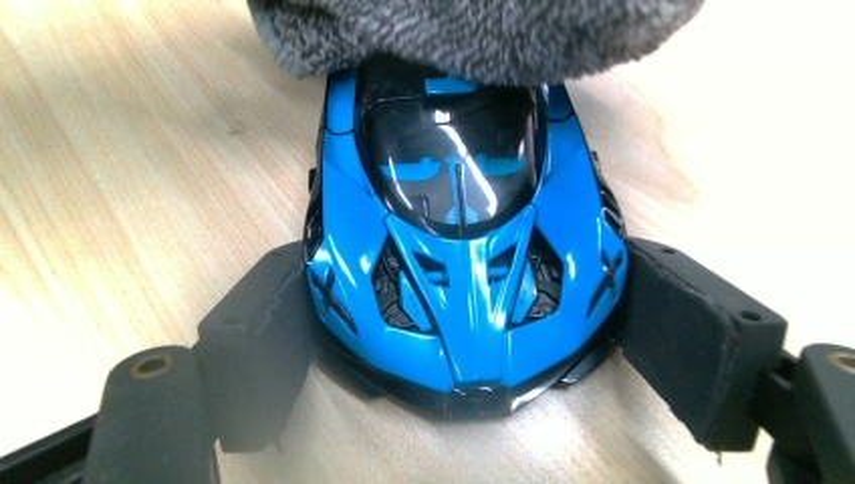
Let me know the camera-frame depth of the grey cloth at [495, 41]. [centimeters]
8.9 cm
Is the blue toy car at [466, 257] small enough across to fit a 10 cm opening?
yes
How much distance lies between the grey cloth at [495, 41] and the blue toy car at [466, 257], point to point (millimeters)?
46 mm
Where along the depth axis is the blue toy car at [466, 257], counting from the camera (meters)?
0.076 m
